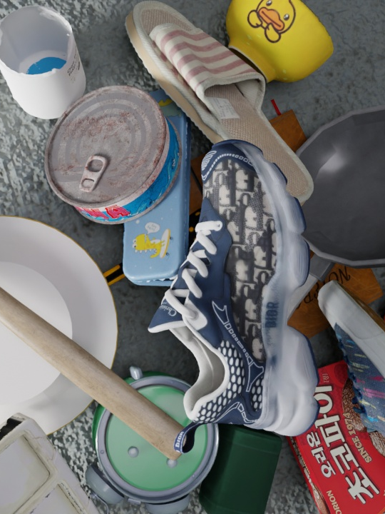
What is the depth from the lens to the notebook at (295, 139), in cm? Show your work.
Opposite edges: (202, 155), (311, 337)
Real span across the line of sight ~ 23.4 cm
Apparent span = sqrt((311 - 202)**2 + (337 - 155)**2) = 212 px
Focal length ~ 650 px
Distance = focal length * real span / apparent span = 650 * 23.4 / 212 = 71.7 cm
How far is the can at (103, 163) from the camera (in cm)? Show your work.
Opposite edges: (111, 85), (111, 224)
Real span across the line of sight ~ 13.5 cm
Apparent span = 224 - 85 = 139 px
Distance = focal length * real span / apparent span = 650 * 13.5 / 139 = 63.1 cm
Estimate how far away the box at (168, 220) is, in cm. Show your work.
Opposite edges: (162, 90), (152, 286)
Real span across the line of sight ~ 19.5 cm
Apparent span = sqrt((162 - 152)**2 + (286 - 90)**2) = 196 px
Distance = focal length * real span / apparent span = 650 * 19.5 / 196 = 64.7 cm
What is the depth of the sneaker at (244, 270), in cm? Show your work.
Opposite edges: (226, 140), (246, 427)
Real span across the line of sight ~ 25.2 cm
Apparent span = sqrt((246 - 226)**2 + (427 - 140)**2) = 288 px
Distance = focal length * real span / apparent span = 650 * 25.2 / 288 = 56.9 cm
